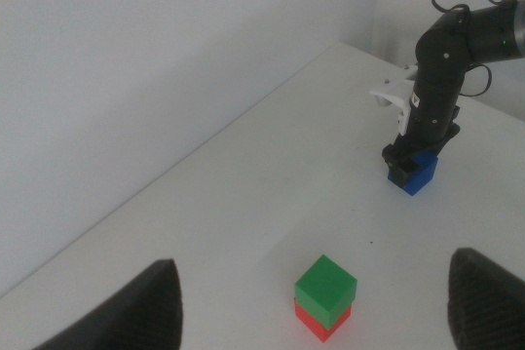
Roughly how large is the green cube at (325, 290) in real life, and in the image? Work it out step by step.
Real size ≈ 6.1 cm
Edge pixels: (305, 273), (346, 308)
Size in pixels = √((346 − 305)² + (308 − 273)²) = 54 px
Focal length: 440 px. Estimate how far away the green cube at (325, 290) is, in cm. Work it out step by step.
Distance from the camera = focal length × real size ÷ size in pixels = 440 × 6.1 ÷ 54 = 49.7 cm
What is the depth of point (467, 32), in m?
0.456
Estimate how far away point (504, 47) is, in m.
0.437
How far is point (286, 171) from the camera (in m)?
0.738
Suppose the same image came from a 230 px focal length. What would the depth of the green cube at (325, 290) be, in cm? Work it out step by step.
Distance from the camera = focal length × real size ÷ size in pixels = 230 × 6.1 ÷ 54 = 26.0 cm
